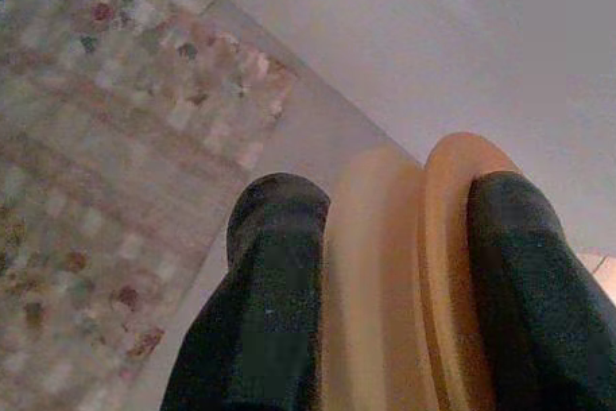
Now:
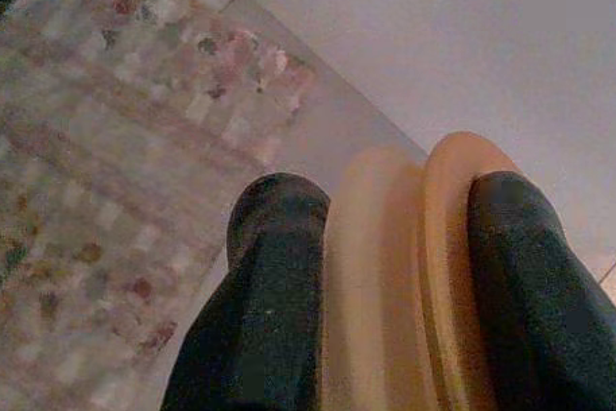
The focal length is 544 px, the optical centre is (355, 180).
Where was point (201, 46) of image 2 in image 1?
[181, 51]
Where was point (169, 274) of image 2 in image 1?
[154, 281]
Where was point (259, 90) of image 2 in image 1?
[241, 95]
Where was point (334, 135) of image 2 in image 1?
[318, 138]
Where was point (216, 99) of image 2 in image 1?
[198, 104]
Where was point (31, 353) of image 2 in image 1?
[18, 363]
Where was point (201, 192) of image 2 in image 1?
[185, 198]
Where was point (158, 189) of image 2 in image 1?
[141, 196]
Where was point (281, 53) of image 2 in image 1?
[262, 56]
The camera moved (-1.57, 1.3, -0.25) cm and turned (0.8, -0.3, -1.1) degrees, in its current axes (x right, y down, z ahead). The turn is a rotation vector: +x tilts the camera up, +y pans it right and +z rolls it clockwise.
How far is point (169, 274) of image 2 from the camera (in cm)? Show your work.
In image 1: (154, 281)
Lens distortion: small
Corrected for the turn = (154, 281) rotated by (-0.8, 0.3, 1.1) degrees = (155, 285)
Parallax in x = 155 - 169 = -14 px
Pixels from centre = 155 - 355 = -200 px
Depth = (focal length × move right - pixels from centre × move ahead) / parallax = (544 × (-1.57) - (-200) × (-0.25)) / (-14) = (-854.08 - 50) / (-14) = -904.08 / (-14) = 64.6 cm
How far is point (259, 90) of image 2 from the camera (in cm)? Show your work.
In image 1: (241, 95)
Lens distortion: small
Corrected for the turn = (241, 95) rotated by (-0.8, 0.3, 1.1) degrees = (246, 101)
Parallax in x = 246 - 259 = -13 px
Pixels from centre = 246 - 355 = -109 px
Depth = (focal length × move right - pixels from centre × move ahead) / parallax = (544 × (-1.57) - (-109) × (-0.25)) / (-13) = (-854.08 - 27.25) / (-13) = -881.33 / (-13) = 67.8 cm
